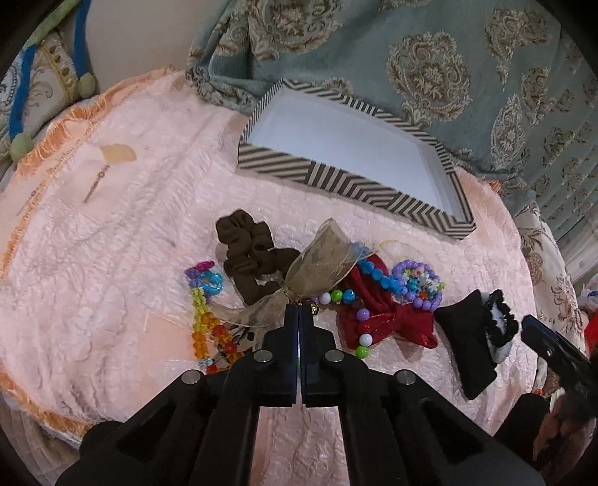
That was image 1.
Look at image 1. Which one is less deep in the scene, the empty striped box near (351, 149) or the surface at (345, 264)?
the surface at (345, 264)
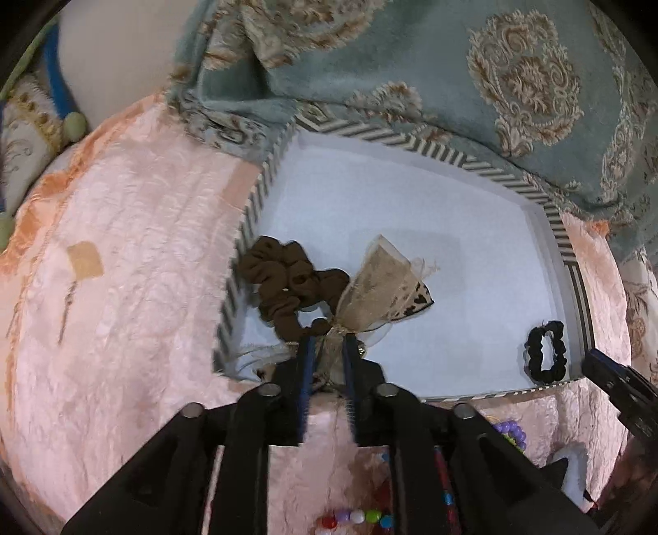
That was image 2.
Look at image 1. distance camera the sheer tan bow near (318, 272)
14.8 centimeters
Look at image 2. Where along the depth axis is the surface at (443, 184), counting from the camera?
23.4 centimeters
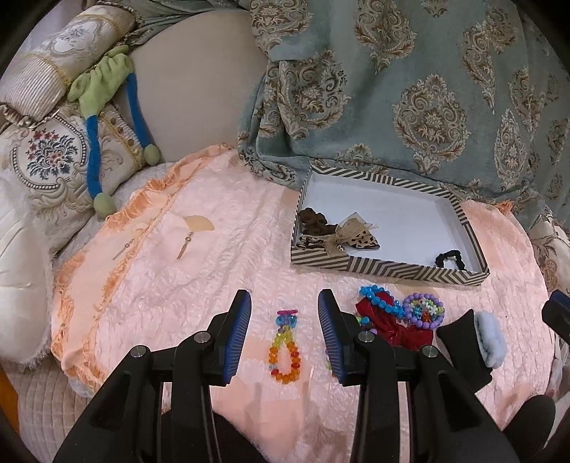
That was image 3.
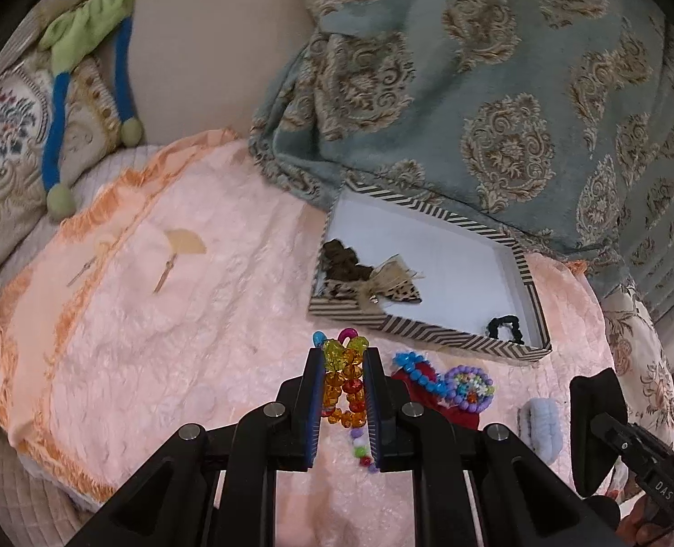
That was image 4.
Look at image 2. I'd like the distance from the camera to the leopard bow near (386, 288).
13.7 centimeters
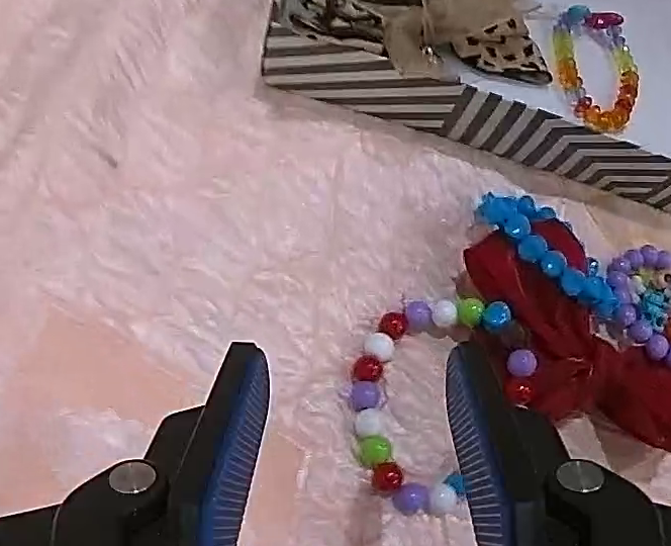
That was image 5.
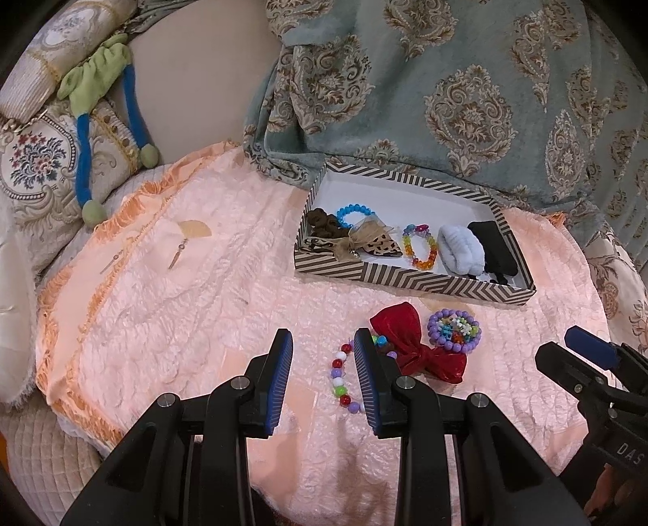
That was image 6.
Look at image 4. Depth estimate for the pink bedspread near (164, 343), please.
22.6 centimeters
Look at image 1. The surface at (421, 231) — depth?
26.5 centimeters
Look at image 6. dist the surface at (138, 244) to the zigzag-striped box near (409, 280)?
39.2 centimeters
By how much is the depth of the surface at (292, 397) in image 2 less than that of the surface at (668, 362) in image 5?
14.0 centimeters
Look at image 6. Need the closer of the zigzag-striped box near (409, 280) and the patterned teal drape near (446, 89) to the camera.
the zigzag-striped box
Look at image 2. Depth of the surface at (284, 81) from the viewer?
22.4 centimeters
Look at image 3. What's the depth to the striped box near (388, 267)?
26.6 centimeters
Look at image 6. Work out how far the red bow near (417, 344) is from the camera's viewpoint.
21.8 centimeters
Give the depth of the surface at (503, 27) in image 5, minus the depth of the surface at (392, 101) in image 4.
-13.3 centimeters
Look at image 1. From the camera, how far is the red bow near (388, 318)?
16.3 centimeters
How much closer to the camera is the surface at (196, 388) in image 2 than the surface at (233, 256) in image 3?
18.3 centimeters
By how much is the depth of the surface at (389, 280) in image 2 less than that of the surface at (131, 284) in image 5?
5.6 centimeters
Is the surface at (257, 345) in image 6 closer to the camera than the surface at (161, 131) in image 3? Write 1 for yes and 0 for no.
1
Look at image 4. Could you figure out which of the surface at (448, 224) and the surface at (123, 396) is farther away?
the surface at (448, 224)
